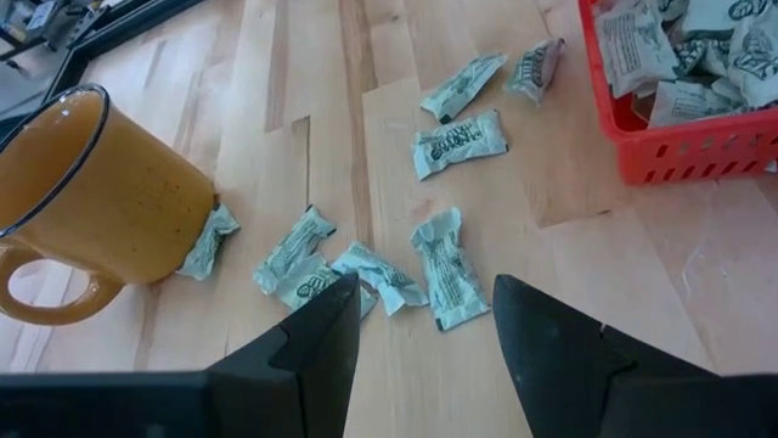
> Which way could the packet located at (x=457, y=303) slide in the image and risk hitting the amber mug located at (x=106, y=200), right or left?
Left.
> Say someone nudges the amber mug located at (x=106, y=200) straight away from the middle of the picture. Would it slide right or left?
Left.
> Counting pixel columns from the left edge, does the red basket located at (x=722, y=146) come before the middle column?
No.
